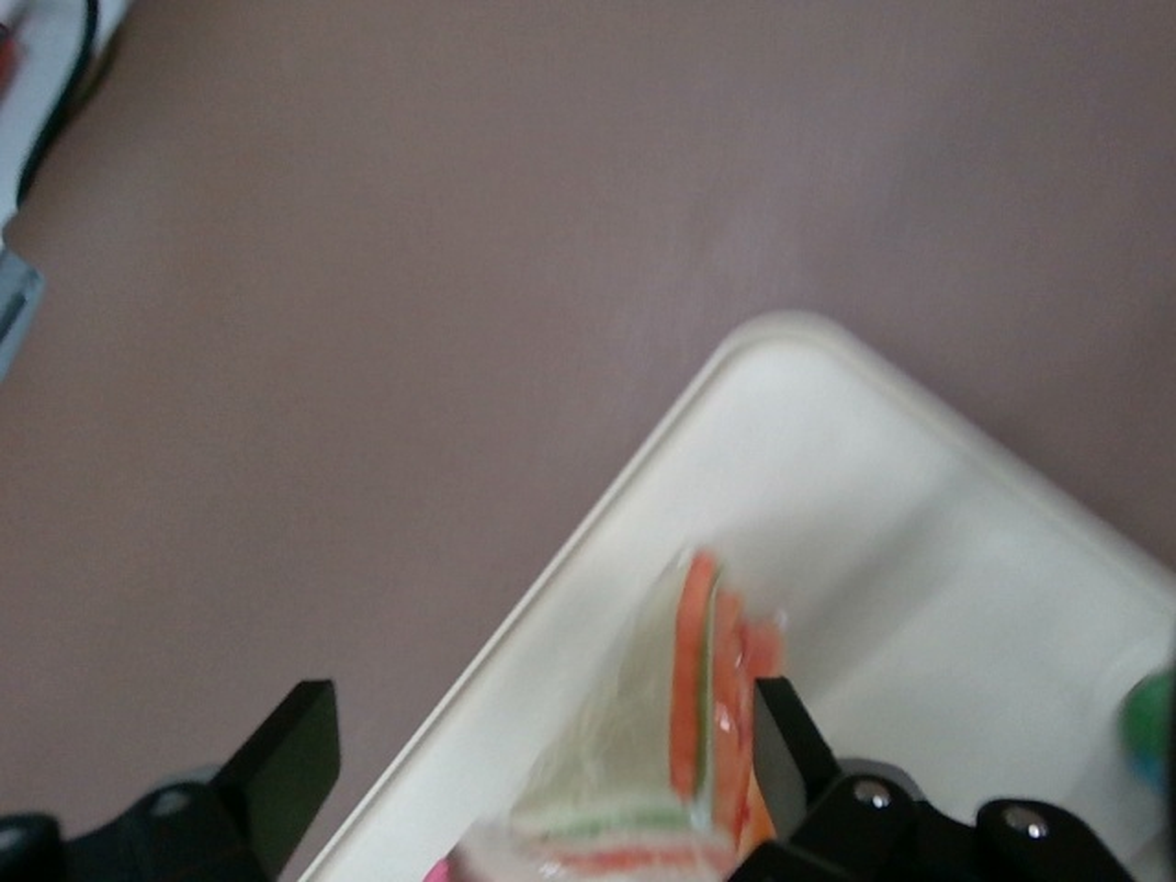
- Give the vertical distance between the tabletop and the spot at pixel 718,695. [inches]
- It's 1.3 inches up.
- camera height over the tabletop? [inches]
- The camera is at 11.8 inches.
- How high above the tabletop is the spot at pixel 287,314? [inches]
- Its height is 0.0 inches.
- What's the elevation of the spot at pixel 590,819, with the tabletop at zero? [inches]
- Its height is 0.8 inches.
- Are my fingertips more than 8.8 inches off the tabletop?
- No.
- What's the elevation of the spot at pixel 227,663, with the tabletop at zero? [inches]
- Its height is 0.0 inches.
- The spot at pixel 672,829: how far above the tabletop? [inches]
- Its height is 1.3 inches.
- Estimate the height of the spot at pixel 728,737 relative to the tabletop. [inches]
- Its height is 1.6 inches.
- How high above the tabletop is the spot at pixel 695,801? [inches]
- It's 1.5 inches up.
